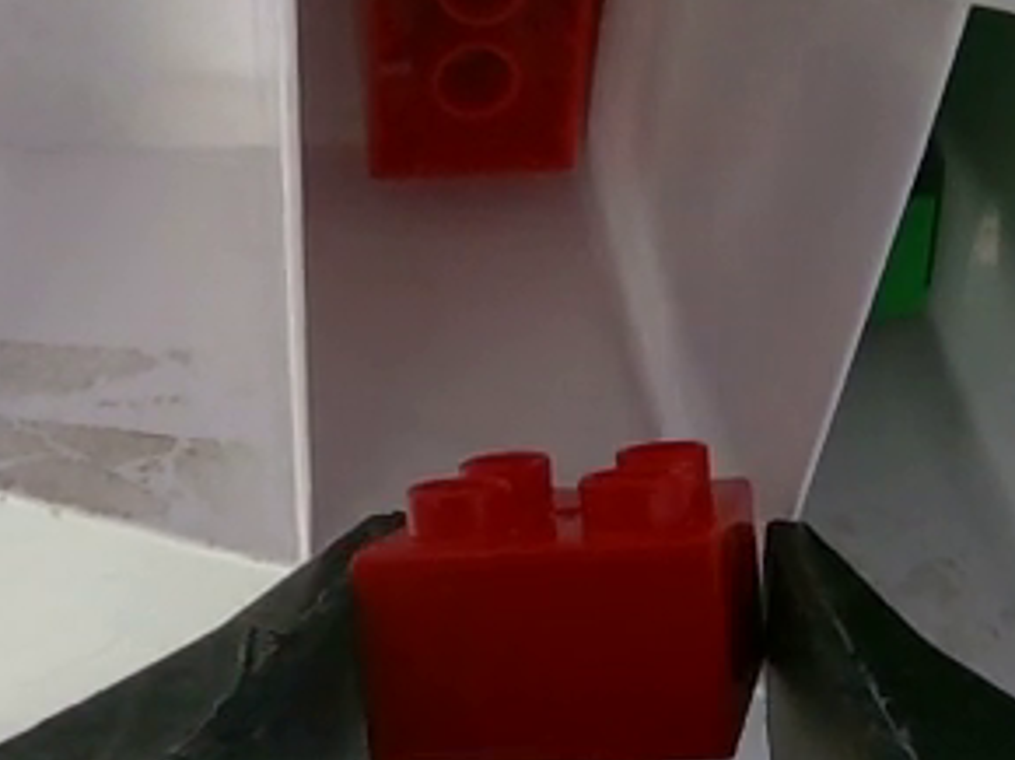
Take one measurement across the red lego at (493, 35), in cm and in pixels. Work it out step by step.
True size ~ 3.3 cm
Endpoints: (370, 30), (597, 41)
Size in the image = sqrt((597 - 370)**2 + (41 - 30)**2) = 227 px
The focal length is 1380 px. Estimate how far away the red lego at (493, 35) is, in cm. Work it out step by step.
Depth = focal length * true size / size in the image = 1380 * 3.3 / 227 = 20.1 cm
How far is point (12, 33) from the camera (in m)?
0.204
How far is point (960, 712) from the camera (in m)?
0.090
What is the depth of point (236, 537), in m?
0.171
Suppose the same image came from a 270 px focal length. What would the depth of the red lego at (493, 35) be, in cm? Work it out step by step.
Depth = focal length * true size / size in the image = 270 * 3.3 / 227 = 3.9 cm
